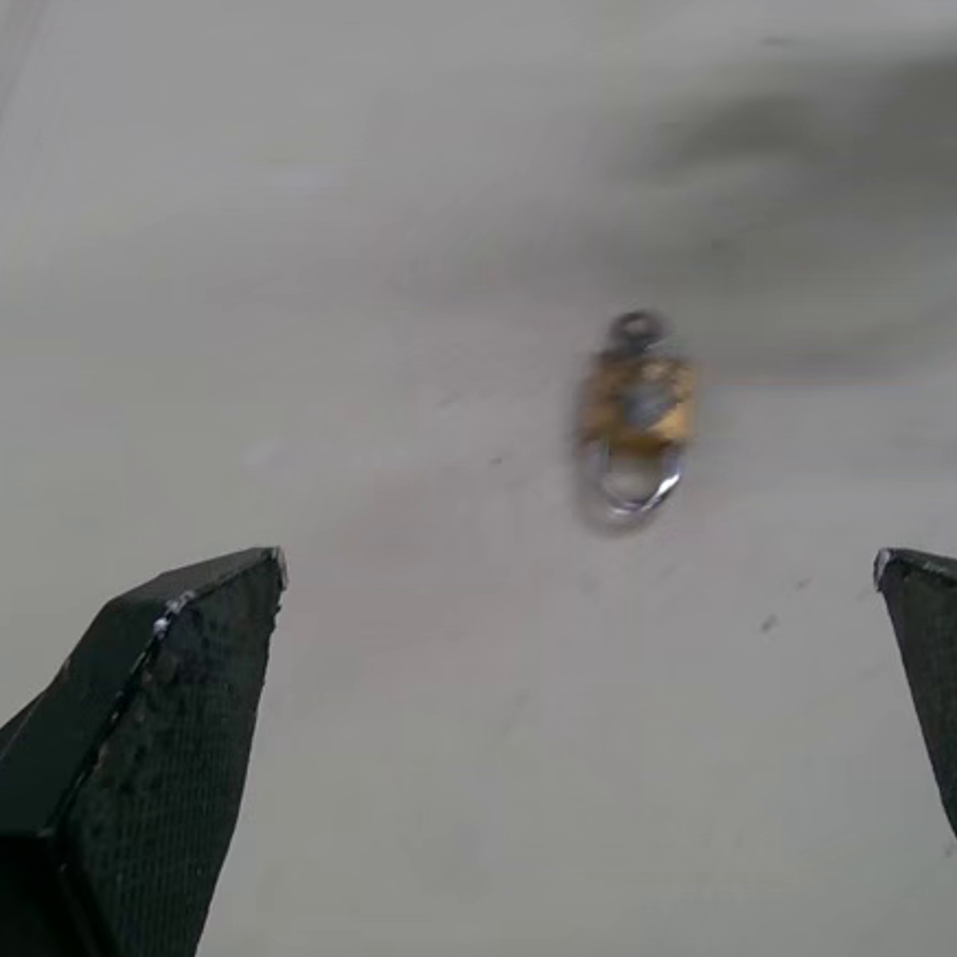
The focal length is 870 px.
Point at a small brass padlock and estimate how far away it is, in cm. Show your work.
Pixel: (636, 419)
Opposite edges: (583, 411), (690, 418)
Size in pixels = √((690 − 583)² + (418 − 411)²) = 107 px
Actual size ≈ 2.4 cm
Distance = focal length × actual size ÷ size in pixels = 870 × 2.4 ÷ 107 = 19.5 cm
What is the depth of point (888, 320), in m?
0.202
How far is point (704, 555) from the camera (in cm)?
17.7
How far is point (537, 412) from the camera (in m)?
0.193
